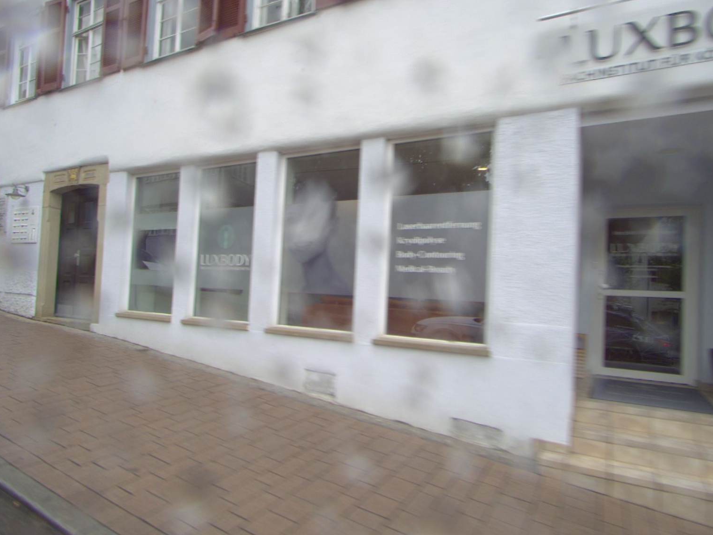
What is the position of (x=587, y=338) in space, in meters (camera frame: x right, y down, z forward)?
(2.69, 0.79, 5.51)

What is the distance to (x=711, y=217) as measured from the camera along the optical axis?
5.26 m

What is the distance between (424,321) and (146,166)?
449cm

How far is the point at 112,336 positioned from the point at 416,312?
463 cm

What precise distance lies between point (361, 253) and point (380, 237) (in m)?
0.27

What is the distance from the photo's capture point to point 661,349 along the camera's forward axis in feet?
31.1

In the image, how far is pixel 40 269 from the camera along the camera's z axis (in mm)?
7856

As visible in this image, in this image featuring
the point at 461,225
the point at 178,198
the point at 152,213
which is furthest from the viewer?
the point at 178,198

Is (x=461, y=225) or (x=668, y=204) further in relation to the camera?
(x=668, y=204)

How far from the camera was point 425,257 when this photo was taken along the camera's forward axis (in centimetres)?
475

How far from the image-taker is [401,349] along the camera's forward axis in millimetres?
4646

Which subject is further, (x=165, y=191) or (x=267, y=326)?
(x=165, y=191)

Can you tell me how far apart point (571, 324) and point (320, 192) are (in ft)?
16.8

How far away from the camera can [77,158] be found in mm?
7415

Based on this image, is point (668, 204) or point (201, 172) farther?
point (201, 172)

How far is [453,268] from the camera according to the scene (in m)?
4.59

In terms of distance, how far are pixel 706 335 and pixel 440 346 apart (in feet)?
10.2

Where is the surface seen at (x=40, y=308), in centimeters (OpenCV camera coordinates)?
(-543, 67, 779)

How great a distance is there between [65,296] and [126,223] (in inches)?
81.4

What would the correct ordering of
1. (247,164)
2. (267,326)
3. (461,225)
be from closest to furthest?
(461,225), (267,326), (247,164)

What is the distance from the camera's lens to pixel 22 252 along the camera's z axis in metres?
8.15

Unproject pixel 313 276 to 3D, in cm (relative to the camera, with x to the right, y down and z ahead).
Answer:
(-49, 10, 534)

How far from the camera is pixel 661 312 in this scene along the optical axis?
31.3 ft
